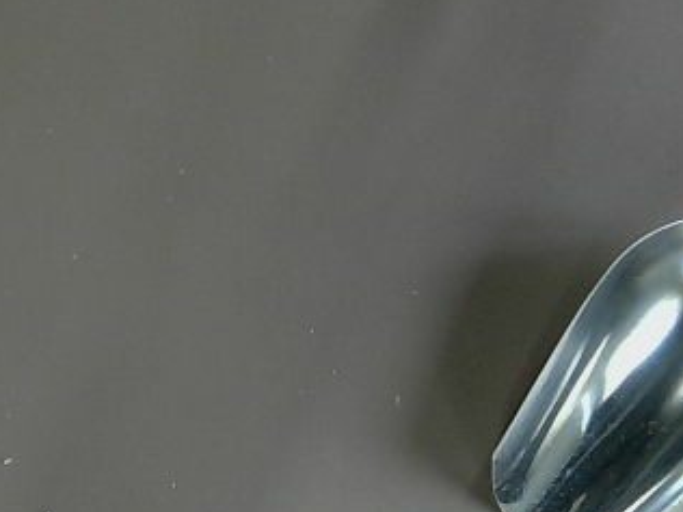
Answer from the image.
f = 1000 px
Can you tell how far the surface at (39, 288) is from the camera? Answer: 0.399 m
Range to the surface at (418, 212)? Answer: 0.404 m
If I'm looking through this camera, how far away is the surface at (493, 506)? Answer: 0.389 m
What's the depth to the surface at (135, 411)? Answer: 0.393 m
I'd like the distance from the camera to the surface at (29, 353). Answer: 0.396 m
Would the surface at (526, 201) be more than 0.2 m from the camera in this shot? Answer: Yes
